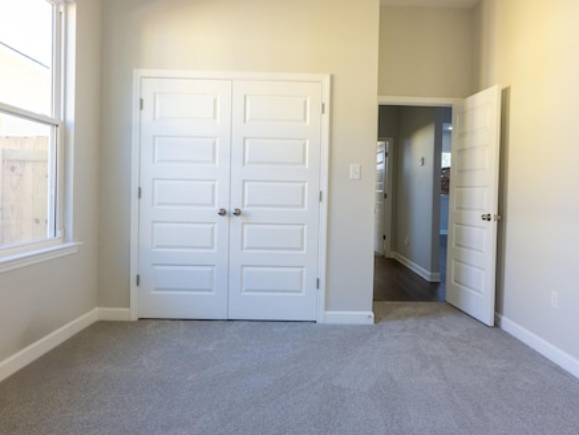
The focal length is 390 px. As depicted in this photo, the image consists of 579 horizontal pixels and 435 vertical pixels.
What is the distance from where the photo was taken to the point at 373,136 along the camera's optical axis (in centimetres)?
313

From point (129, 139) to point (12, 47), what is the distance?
3.22 ft

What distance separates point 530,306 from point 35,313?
3.34 meters

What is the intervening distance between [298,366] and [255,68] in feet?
7.34

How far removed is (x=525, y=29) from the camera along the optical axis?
282 centimetres

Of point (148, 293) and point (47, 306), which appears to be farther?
point (148, 293)

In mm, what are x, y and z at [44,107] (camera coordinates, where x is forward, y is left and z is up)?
(2679, 1646, 749)

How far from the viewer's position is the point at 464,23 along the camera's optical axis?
143 inches

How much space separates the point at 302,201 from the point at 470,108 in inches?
69.4

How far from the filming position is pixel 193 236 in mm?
3240

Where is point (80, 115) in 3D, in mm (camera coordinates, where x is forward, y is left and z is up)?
(2900, 1525, 755)

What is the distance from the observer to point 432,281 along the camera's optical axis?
4.88 metres

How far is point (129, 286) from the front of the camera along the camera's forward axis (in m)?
3.29

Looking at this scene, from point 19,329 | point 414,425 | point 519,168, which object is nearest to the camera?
point 414,425

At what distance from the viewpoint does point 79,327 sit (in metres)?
3.03

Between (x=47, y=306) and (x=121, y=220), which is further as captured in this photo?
(x=121, y=220)

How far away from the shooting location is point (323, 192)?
3.16 meters

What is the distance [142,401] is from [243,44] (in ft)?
8.43

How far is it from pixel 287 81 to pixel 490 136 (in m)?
1.71

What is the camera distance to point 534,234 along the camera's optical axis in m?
2.75

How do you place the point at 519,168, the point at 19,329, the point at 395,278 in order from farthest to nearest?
the point at 395,278
the point at 519,168
the point at 19,329

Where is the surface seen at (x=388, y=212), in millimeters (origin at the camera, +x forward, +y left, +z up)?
(6623, -1705, 101)

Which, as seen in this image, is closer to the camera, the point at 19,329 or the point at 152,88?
the point at 19,329
